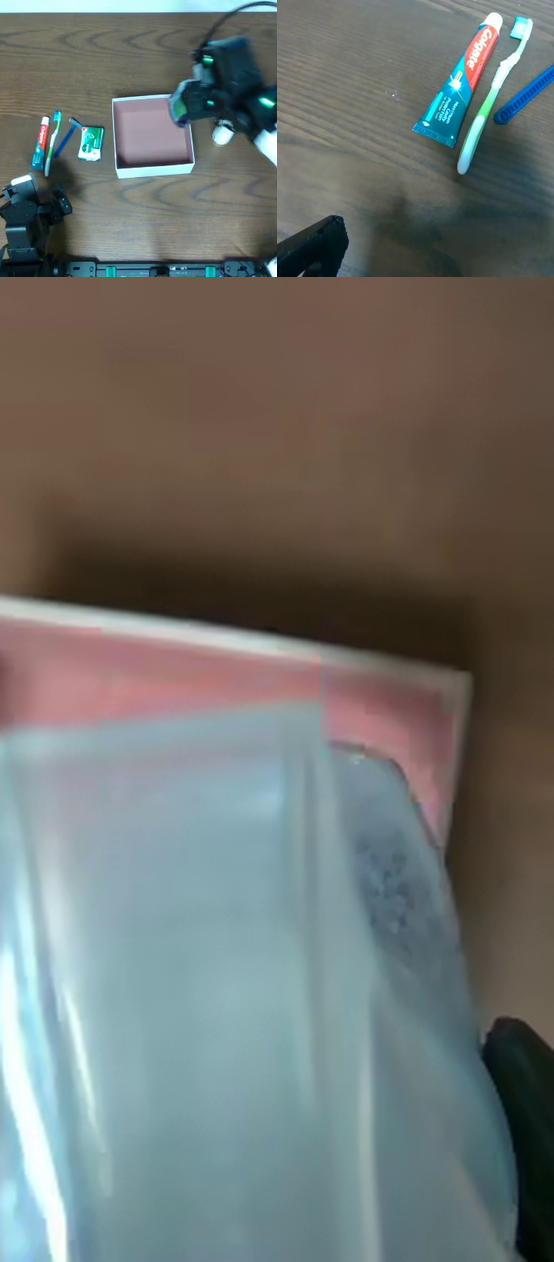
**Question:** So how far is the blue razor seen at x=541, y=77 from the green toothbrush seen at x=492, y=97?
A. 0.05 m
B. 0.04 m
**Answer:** A.

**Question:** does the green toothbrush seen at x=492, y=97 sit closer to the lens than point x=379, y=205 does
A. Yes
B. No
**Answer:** B.

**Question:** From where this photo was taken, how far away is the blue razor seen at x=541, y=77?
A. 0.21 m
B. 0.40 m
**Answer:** A.

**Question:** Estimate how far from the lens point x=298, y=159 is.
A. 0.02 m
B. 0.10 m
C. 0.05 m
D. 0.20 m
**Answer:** D.

